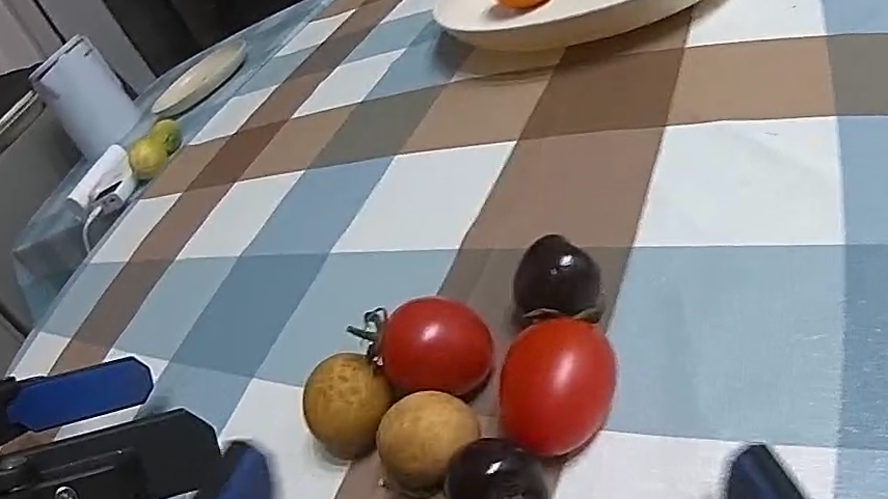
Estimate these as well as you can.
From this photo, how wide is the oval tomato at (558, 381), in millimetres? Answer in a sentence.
A grasp on the oval tomato at (558, 381) requires a jaw opening of about 28mm.
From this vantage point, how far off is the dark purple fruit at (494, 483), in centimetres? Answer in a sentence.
The camera sees the dark purple fruit at (494, 483) at a depth of 13.6cm.
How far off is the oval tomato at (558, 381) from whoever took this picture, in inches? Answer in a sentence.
In this image, the depth of the oval tomato at (558, 381) is roughly 5.7in.
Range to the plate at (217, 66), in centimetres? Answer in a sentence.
Measured from the camera, the plate at (217, 66) is 95.3cm away.
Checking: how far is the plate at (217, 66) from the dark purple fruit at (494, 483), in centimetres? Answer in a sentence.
The distance separating the plate at (217, 66) and the dark purple fruit at (494, 483) is roughly 102.9cm.
